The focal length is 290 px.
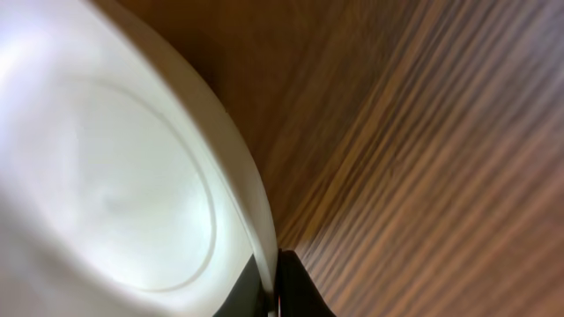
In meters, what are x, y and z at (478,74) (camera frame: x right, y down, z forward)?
(0.080, -0.033, 0.114)

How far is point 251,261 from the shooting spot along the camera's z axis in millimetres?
79

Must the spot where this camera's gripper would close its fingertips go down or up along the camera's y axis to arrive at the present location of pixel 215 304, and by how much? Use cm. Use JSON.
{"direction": "down", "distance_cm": 3.5}

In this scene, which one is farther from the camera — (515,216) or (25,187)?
(25,187)

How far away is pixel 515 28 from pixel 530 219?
0.08 metres

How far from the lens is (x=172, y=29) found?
0.14m

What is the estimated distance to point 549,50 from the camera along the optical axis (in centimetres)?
10.6

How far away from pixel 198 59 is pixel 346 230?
11.7 centimetres

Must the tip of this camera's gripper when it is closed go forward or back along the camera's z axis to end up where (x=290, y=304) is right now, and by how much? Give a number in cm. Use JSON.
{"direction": "back", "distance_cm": 3.5}

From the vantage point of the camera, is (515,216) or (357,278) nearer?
(515,216)

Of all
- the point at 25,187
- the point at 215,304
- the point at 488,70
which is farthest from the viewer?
the point at 25,187

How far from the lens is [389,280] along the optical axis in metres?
0.15

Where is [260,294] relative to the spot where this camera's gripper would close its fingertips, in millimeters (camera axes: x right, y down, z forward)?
(-4, -4, -30)

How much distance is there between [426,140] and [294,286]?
0.308ft

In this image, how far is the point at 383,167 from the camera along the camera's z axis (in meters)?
0.14

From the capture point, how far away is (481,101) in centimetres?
11.6

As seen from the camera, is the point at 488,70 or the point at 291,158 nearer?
the point at 488,70

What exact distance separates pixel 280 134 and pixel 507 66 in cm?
9.8

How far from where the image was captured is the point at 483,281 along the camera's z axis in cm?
13.6

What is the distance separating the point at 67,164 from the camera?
14.7 cm

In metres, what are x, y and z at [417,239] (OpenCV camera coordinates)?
(0.067, 0.040, 0.139)

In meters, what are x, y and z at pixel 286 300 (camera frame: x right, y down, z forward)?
(0.002, 0.031, 0.062)

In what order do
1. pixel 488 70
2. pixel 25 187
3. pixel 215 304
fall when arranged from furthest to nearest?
pixel 25 187
pixel 215 304
pixel 488 70

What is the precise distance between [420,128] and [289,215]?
0.256 feet

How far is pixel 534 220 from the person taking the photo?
122 millimetres

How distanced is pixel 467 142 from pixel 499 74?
29 millimetres

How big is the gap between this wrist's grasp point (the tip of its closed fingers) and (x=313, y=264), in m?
0.07
